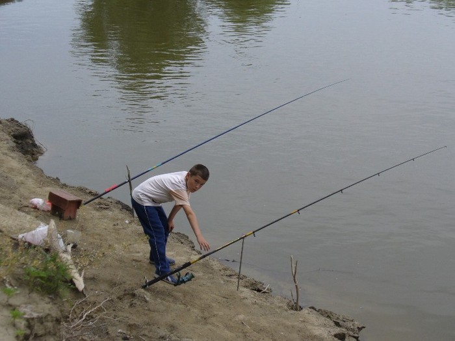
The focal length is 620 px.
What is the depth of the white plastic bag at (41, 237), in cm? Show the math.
Edge pixels: (17, 236), (64, 244)
Physical size ≈ 35.4 cm
Size in pixels = √((64 - 17)² + (244 - 236)²) = 48 px
Distance from the camera = focal length × physical size / size in pixels = 620 × 35.4 / 48 = 457.2 cm
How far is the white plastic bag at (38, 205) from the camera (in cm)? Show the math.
Edge pixels: (29, 200), (51, 207)
Physical size ≈ 23.1 cm
Size in pixels = √((51 - 29)² + (207 - 200)²) = 23 px
Distance from the camera = focal length × physical size / size in pixels = 620 × 23.1 / 23 = 622.7 cm
